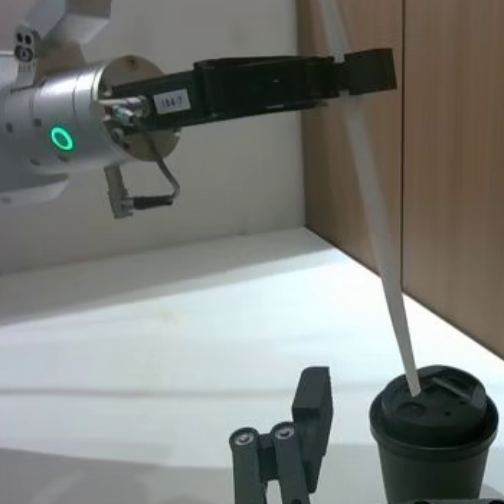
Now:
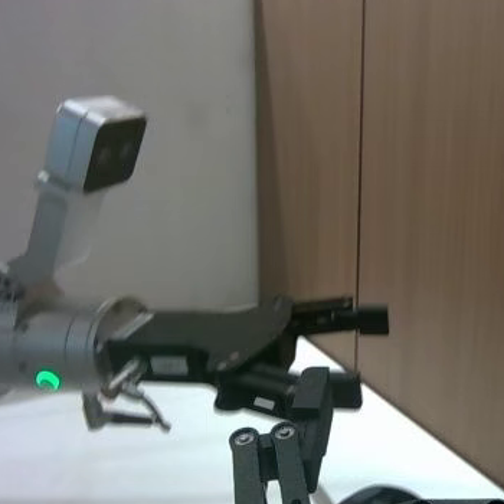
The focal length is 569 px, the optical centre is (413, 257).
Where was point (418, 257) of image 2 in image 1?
[463, 162]
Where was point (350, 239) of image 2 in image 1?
[395, 152]
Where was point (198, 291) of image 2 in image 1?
[246, 213]
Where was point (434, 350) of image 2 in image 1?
[479, 257]
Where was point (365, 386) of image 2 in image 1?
[408, 298]
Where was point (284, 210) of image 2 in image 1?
[328, 129]
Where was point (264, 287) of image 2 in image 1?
[310, 209]
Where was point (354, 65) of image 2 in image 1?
out of view
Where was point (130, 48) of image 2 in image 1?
out of view
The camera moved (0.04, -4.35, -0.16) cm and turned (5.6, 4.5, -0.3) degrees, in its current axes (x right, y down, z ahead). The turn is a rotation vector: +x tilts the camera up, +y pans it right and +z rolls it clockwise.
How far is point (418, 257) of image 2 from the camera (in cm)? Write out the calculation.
Same point in image 1: (463, 162)
Lens distortion: small
Corrected for the turn = (463, 162) rotated by (-5.6, -4.5, 0.3) degrees = (418, 219)
Parallax in y = 219 - 257 = -38 px
Pixels from centre = 219 - 257 = -38 px
Depth = (focal length * move down - pixels from centre * move ahead) / parallax = (569 * (-4.35) - (-38) * (-0.16)) / (-38) = (-2475.15 - 6.08) / (-38) = -2481.23 / (-38) = 65.3 cm
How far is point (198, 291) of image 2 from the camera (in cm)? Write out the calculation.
Same point in image 1: (246, 213)
Lens distortion: small
Corrected for the turn = (246, 213) rotated by (-5.6, -4.5, 0.3) degrees = (197, 267)
Parallax in y = 267 - 291 = -24 px
Pixels from centre = 267 - 257 = 10 px
Depth = (focal length * move down - pixels from centre * move ahead) / parallax = (569 * (-4.35) - 10 * (-0.16)) / (-24) = (-2475.15 - (-1.6)) / (-24) = -2473.55 / (-24) = 103.1 cm
